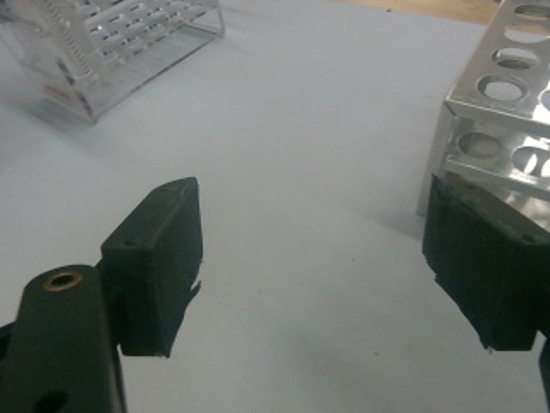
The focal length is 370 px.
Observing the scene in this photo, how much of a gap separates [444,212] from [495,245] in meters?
0.020

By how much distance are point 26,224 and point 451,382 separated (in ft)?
0.798

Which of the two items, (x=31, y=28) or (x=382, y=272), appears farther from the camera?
(x=31, y=28)

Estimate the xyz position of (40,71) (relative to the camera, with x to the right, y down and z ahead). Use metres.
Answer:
(-0.177, -0.102, 0.285)

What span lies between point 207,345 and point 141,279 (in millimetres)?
109

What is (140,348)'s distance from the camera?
0.244 ft

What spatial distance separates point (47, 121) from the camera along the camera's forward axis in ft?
0.985

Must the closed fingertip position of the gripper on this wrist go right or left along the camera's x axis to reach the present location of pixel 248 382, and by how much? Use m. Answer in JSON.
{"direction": "left", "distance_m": 0.023}

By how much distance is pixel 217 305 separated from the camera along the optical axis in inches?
7.12

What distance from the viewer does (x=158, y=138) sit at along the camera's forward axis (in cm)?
26.9

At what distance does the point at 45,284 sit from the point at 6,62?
16.25 inches

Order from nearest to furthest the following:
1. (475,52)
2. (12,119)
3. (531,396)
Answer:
(531,396) < (475,52) < (12,119)

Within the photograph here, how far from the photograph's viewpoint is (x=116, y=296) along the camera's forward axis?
2.79 inches

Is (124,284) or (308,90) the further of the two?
(308,90)

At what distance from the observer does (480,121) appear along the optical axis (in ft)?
0.469

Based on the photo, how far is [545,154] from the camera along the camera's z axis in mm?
140

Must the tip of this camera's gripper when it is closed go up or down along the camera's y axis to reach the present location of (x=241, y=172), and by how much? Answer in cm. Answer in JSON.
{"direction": "up", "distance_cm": 2.8}

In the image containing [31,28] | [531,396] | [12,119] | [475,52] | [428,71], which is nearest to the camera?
[531,396]

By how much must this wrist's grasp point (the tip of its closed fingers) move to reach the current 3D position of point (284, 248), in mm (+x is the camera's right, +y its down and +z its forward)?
(-7, 16, 85)

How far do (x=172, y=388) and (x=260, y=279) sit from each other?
0.200 feet

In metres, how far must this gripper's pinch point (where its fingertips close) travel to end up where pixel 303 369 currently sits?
0.077

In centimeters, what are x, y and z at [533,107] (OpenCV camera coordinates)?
(9.7, -3.7, 13.6)

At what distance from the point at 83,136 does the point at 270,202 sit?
6.34 inches

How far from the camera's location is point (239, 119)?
10.75 inches

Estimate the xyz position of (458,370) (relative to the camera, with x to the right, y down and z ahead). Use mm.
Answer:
(74, 67, 149)

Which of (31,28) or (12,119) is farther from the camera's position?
(12,119)

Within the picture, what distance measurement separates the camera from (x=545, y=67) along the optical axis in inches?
5.89
